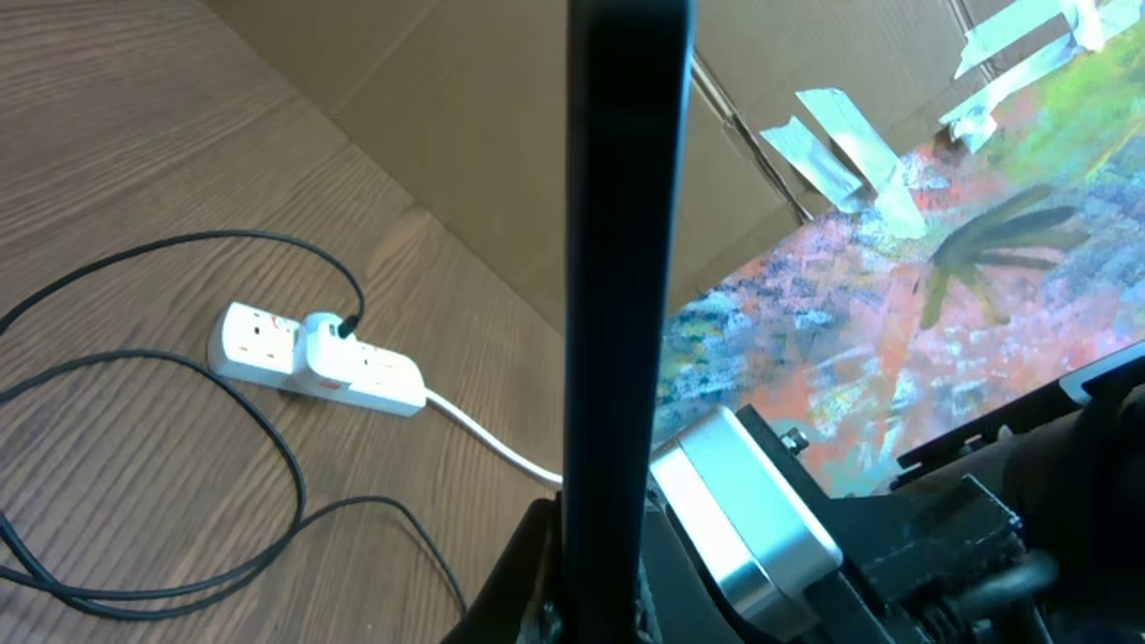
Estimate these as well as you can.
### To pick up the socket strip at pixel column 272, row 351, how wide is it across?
71 millimeters

